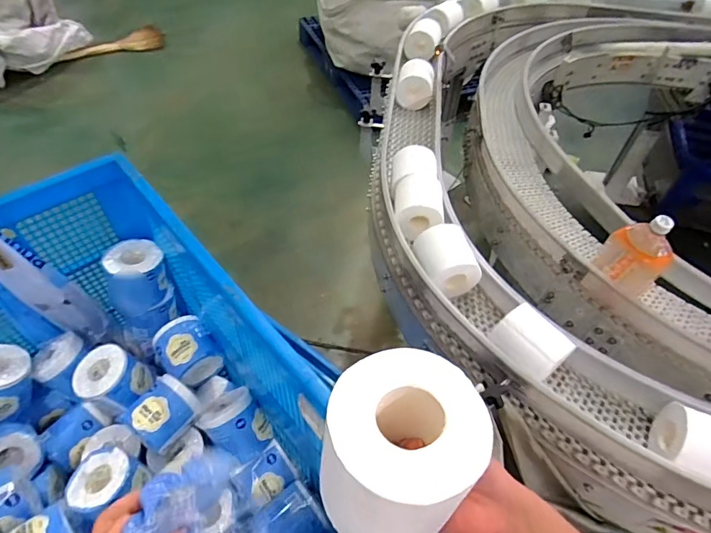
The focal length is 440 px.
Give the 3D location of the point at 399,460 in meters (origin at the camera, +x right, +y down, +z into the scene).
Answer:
(0.026, 0.114, 0.260)

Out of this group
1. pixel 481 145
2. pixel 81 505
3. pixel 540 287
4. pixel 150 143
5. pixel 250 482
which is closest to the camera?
pixel 81 505

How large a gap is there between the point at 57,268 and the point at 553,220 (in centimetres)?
106.6

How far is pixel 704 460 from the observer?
621 millimetres

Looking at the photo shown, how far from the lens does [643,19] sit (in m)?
1.716

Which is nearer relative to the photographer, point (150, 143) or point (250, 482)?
point (250, 482)

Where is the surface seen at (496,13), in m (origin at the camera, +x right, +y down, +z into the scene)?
(0.545, -0.977, 1.709)

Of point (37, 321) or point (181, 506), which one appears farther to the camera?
point (37, 321)

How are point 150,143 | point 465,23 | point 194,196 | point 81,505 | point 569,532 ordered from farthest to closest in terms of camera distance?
point 150,143 > point 194,196 > point 465,23 > point 81,505 > point 569,532

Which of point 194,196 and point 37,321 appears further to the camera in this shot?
point 194,196

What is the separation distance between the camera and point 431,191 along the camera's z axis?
1003 mm

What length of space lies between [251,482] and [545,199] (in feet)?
3.033

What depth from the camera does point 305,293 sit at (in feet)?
6.006

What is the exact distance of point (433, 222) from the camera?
0.931m

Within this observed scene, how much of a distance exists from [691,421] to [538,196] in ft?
2.002

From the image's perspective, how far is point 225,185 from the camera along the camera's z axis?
2342 mm

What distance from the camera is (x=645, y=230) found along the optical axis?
819 mm

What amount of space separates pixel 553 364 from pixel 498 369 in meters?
0.088

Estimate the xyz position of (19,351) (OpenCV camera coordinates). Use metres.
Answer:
(-0.637, 0.162, 0.841)

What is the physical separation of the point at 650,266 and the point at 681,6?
5.326ft

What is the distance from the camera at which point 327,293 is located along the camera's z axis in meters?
1.817

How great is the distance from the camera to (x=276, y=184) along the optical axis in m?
2.284

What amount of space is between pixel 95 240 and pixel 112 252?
0.044 meters
